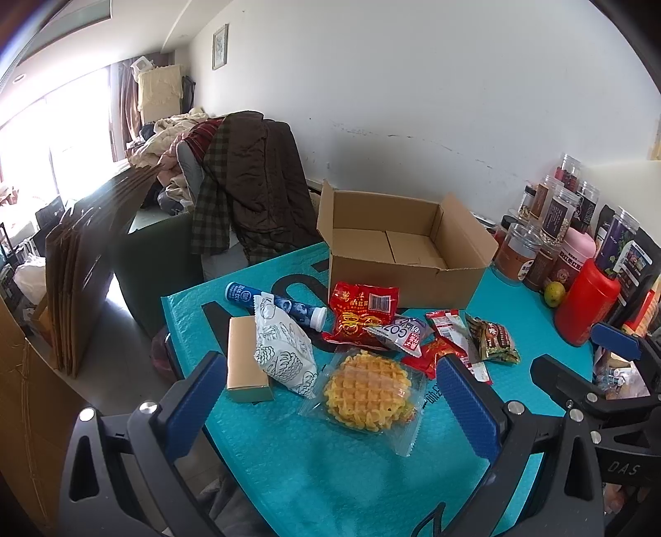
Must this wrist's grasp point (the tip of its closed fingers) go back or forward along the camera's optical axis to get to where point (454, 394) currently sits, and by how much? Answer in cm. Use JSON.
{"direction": "back", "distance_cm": 4.3}

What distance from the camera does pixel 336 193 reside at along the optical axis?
50.2 cm

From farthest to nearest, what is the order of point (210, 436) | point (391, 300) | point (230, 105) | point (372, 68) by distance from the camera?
1. point (230, 105)
2. point (372, 68)
3. point (391, 300)
4. point (210, 436)

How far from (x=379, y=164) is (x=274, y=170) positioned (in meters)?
0.380

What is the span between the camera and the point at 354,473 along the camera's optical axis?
7.65 inches

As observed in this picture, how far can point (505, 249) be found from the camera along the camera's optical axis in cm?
42.7

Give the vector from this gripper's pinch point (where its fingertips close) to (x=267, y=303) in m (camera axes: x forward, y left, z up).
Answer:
(0.137, 0.067, 0.009)

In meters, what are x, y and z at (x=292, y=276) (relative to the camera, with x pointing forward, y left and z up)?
(0.420, 0.061, 0.006)

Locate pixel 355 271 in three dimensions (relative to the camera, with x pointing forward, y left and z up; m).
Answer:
(0.335, -0.034, 0.011)

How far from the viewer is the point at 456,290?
350 millimetres

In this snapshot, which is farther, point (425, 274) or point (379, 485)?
point (425, 274)

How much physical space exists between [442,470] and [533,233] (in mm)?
486

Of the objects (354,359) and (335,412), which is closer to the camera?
(335,412)

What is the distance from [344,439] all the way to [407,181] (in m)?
0.762

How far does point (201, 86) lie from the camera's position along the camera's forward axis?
1.678 m

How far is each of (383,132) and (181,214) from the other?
0.827 metres

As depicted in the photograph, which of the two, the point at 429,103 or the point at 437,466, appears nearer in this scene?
the point at 437,466

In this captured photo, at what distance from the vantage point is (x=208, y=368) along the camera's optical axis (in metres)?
0.089

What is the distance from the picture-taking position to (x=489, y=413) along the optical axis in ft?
0.204

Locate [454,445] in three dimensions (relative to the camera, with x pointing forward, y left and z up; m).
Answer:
(0.213, -0.139, -0.184)

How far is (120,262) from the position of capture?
742mm

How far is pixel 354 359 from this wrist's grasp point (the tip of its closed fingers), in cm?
15.2

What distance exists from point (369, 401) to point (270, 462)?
117 mm

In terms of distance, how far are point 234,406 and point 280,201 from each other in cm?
80.9

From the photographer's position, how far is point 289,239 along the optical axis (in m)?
0.955

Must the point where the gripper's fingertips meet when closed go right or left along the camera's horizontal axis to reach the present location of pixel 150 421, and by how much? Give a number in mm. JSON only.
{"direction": "left", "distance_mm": 56}

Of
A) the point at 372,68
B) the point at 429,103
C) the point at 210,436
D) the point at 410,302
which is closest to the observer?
the point at 210,436
